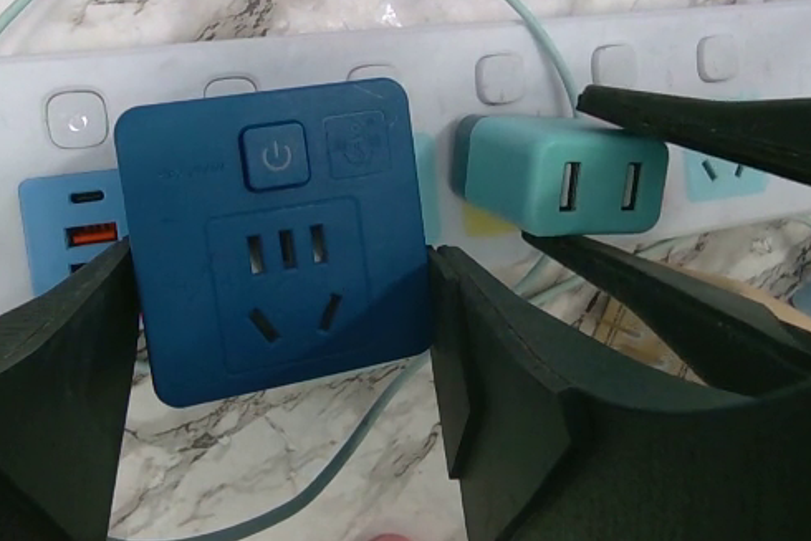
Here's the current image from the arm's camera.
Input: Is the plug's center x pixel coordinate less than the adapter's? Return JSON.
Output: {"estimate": "no"}
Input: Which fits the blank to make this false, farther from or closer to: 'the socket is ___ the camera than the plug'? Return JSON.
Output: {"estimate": "closer to"}
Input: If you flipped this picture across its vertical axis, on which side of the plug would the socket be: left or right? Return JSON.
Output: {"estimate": "left"}
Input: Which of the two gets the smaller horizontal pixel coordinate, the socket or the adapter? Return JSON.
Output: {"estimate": "the adapter"}
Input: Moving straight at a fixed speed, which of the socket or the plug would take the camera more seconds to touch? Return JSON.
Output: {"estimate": "the socket"}
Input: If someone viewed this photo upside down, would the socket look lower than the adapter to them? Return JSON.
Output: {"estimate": "yes"}
